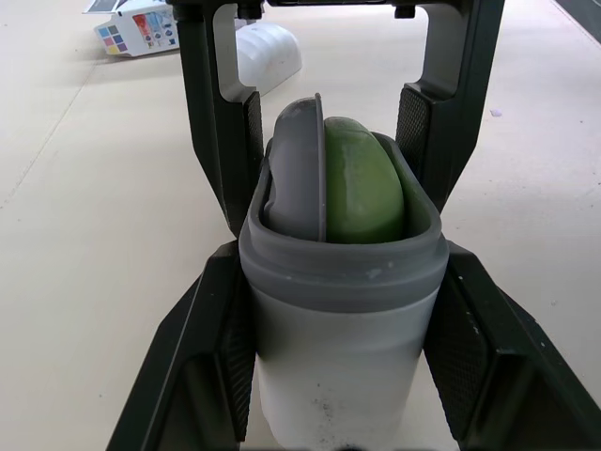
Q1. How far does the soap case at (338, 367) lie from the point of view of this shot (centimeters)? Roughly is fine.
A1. About 7 centimeters.

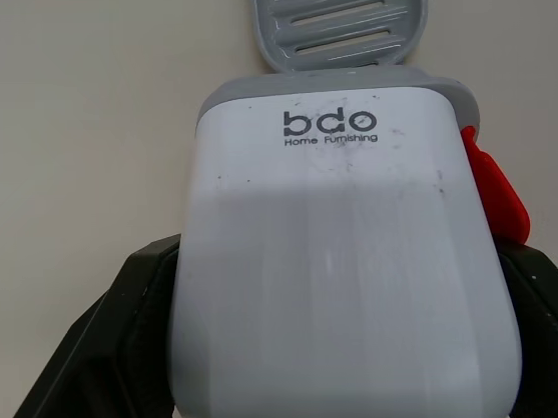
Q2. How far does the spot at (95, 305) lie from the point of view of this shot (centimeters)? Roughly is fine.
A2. About 7 centimeters.

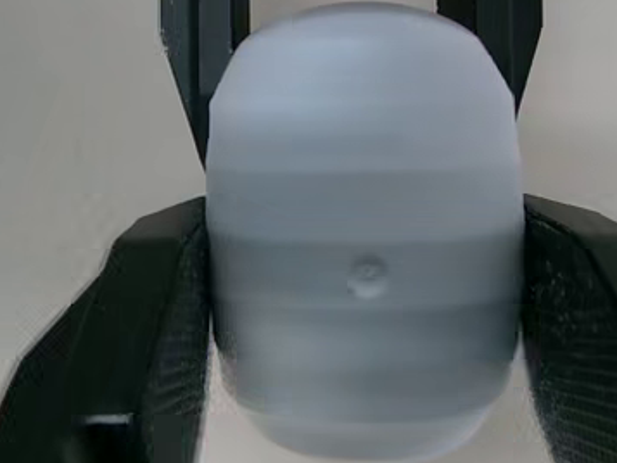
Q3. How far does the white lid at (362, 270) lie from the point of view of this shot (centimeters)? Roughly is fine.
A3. About 8 centimeters.

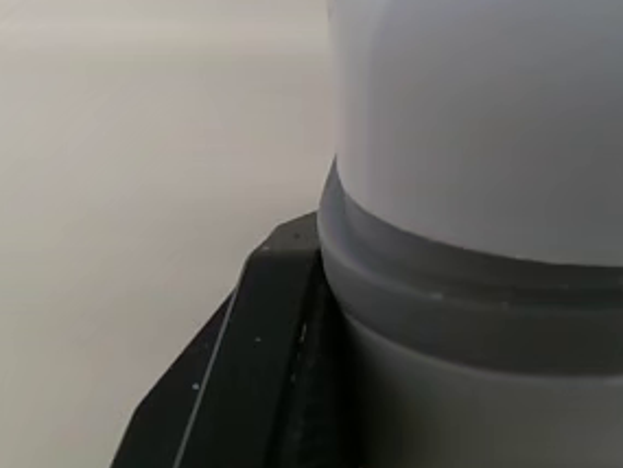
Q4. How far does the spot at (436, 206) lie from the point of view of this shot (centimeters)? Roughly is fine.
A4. About 6 centimeters.

